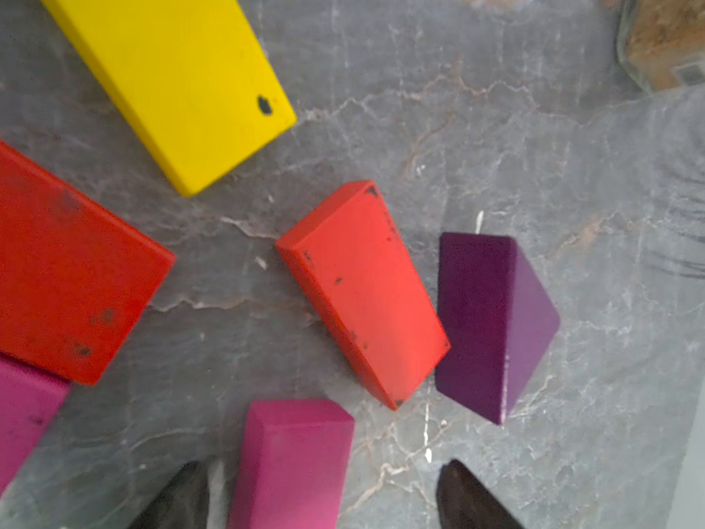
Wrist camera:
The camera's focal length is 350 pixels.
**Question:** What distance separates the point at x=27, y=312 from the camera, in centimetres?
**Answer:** 5.7 cm

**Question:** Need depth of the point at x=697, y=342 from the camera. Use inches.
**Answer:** 12.3 in

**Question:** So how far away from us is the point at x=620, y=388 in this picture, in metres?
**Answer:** 0.242 m

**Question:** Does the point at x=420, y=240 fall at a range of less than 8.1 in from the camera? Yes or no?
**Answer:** Yes

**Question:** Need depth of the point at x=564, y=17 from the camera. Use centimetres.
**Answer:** 16.0 cm

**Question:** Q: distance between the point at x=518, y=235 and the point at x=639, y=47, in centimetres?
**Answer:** 10.2 cm

